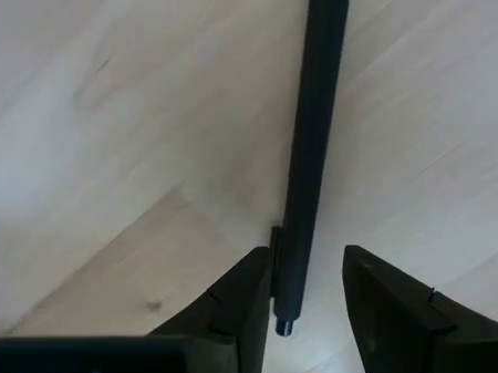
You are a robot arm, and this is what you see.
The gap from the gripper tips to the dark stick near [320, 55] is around 61mm.
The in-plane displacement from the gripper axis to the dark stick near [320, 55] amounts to 3mm to the right and 60mm up.
